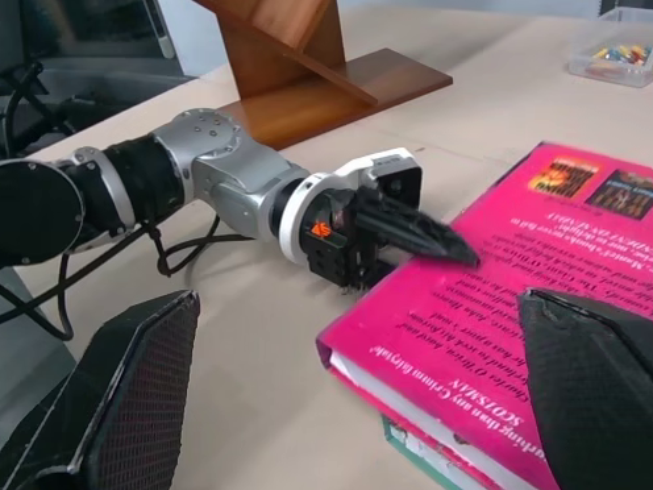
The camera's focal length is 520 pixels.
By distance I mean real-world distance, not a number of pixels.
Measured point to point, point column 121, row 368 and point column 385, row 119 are 550 millimetres apart.
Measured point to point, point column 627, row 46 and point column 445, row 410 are 525 millimetres apart.
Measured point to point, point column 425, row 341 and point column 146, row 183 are 215 millimetres apart.
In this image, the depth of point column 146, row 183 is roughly 351 millimetres.
